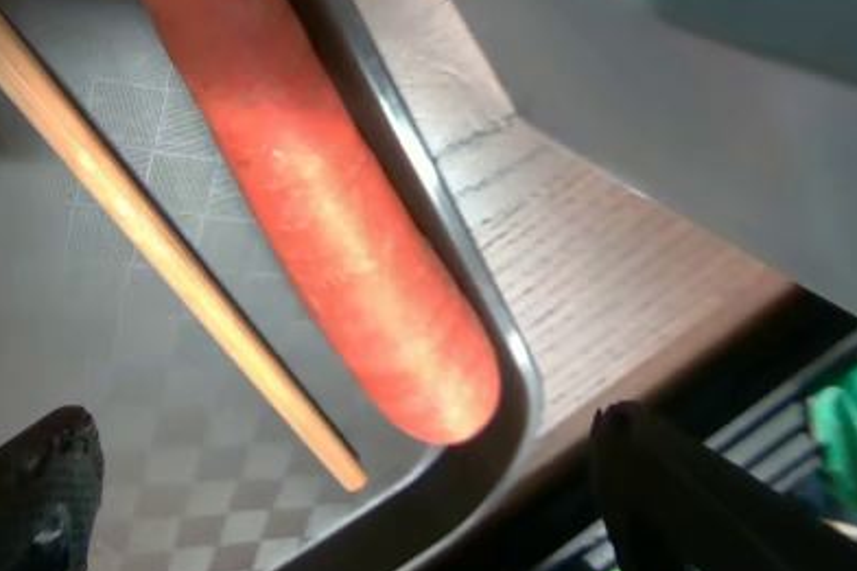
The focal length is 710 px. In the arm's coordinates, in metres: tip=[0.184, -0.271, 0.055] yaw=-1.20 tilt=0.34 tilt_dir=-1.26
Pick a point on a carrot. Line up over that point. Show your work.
Carrot: pixel (374, 285)
Where the gripper would land: (244, 223)
Offset right in the image ~ 0.020 m
Offset up in the image ~ -0.004 m
Image right, in the arm's axes = (cos(yaw), sin(yaw)) = (cos(-1.20), sin(-1.20)) = (0.362, -0.932)
Image up, in the arm's axes = (-sin(yaw), cos(yaw)) = (0.932, 0.362)
Move = offset right * image right + offset up * image up = 0.020 * (0.362, -0.932) + (-0.004) * (0.932, 0.362) = (0.004, -0.020) m
Target = tip + move = (0.184, -0.271) + (0.004, -0.020) = (0.188, -0.291) m
Distance to move = sqrt(0.004**2 + (-0.020)**2) = 0.02040 m
Lined up already (within 0.02 m)? 0.02040 >= 0.02, so no
